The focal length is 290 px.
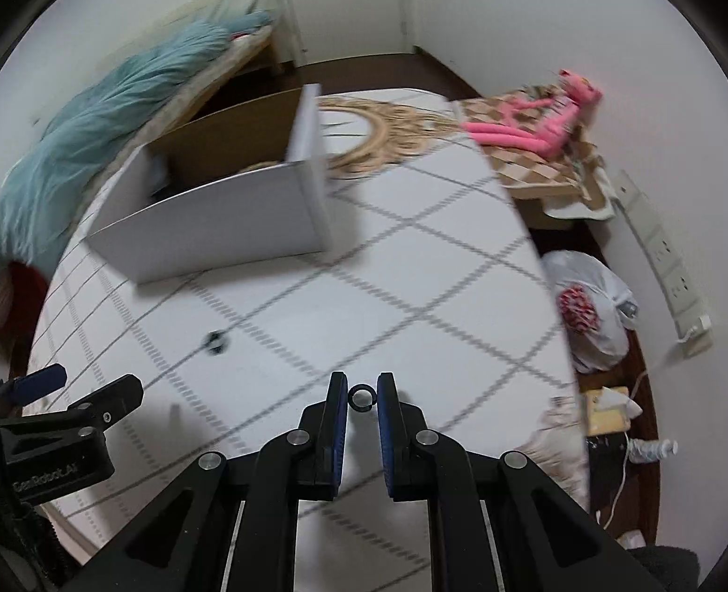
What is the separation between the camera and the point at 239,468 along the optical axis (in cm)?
5.9

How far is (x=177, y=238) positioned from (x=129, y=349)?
98 mm

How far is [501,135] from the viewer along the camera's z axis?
1.914 ft

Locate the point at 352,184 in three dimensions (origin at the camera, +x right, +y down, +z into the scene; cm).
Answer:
(-0.8, -8.7, 21.5)

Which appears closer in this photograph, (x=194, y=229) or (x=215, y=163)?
(x=194, y=229)

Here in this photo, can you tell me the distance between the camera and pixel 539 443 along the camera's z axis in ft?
0.38

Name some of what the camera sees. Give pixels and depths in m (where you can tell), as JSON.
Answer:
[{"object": "pink plush toy", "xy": [528, 125], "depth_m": 0.630}, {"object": "power strip", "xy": [664, 266]}, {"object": "white plastic bag", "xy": [593, 312], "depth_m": 0.407}, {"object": "small black ring", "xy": [361, 398]}]

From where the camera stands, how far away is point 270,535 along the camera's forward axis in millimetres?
37

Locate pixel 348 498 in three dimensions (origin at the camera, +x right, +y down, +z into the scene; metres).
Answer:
(-0.007, 0.097, 0.114)

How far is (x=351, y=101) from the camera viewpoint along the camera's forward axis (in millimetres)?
299

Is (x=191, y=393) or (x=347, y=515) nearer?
(x=347, y=515)

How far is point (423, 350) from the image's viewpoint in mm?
147

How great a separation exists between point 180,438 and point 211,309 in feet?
0.29

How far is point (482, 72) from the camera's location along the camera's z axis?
0.94 meters

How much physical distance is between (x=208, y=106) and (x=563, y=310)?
2304 millimetres

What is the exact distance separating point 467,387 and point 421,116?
0.27 metres

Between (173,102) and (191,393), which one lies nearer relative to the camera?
(191,393)

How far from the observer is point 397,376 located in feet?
0.47
